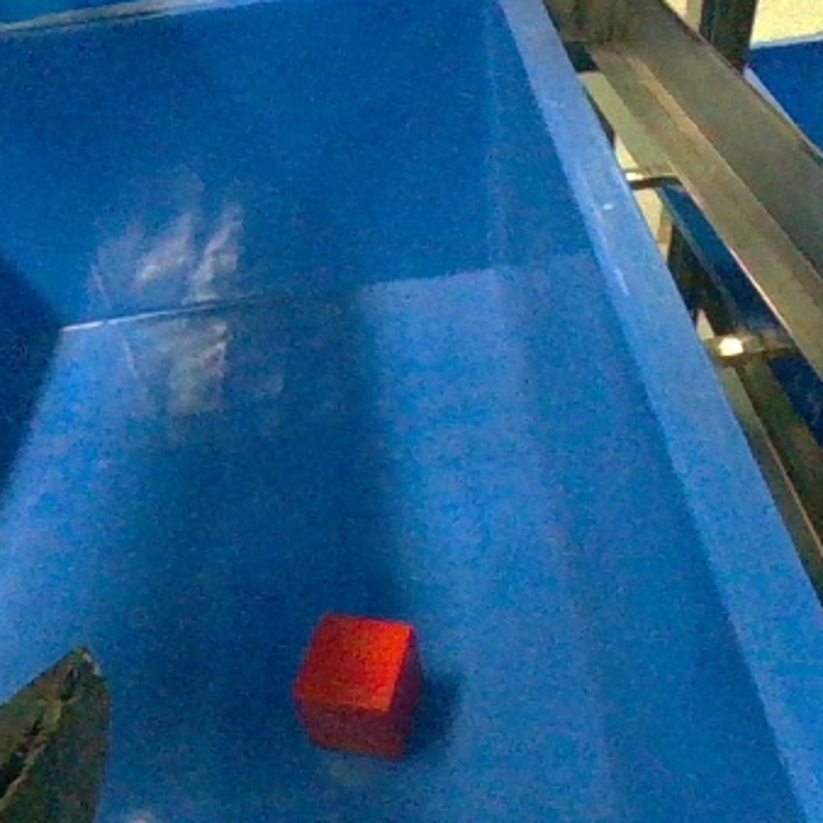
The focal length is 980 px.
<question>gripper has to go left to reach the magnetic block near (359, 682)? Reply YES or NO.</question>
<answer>YES</answer>
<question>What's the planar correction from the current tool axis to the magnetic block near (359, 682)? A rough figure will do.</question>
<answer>left 3 cm, then down 15 cm</answer>
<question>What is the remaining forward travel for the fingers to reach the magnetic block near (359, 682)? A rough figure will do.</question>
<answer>17 cm</answer>
